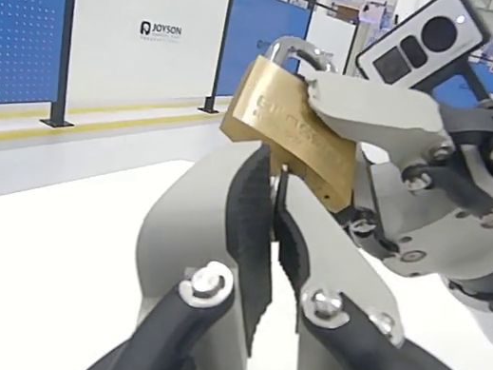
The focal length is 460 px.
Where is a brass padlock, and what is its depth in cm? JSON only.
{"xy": [285, 126], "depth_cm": 12.9}
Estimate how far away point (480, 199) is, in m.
0.16
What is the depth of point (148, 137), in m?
2.77
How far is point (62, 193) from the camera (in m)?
0.57
